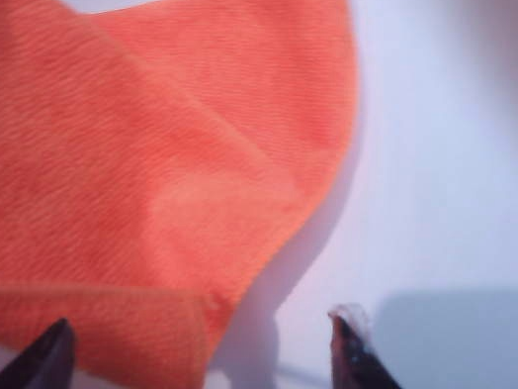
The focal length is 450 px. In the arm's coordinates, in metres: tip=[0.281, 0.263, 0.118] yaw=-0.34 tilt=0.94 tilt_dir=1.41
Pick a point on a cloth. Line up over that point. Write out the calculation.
Cloth: pixel (143, 152)
Spot straight below the gripper: (277, 326)
Gap right in the picture ≈ -0.042 m
Gap up in the picture ≈ 0.059 m
Picture right, in the arm's axes = (cos(yaw), sin(yaw)) = (cos(-0.34), sin(-0.34)) = (0.943, -0.333)
Picture up, in the arm's axes = (-sin(yaw), cos(yaw)) = (0.333, 0.943)
Move = gap right · picture right + gap up · picture up = -0.042 · (0.943, -0.333) + 0.059 · (0.333, 0.943) = (-0.020, 0.070) m
Target = tip + move = (0.281, 0.263) + (-0.020, 0.070) = (0.261, 0.333) m
Length of the move = √((-0.020)² + 0.070²) = 0.073 m
Lined up to begin with (within 0.02 m)? 0.073 ≥ 0.02, so no
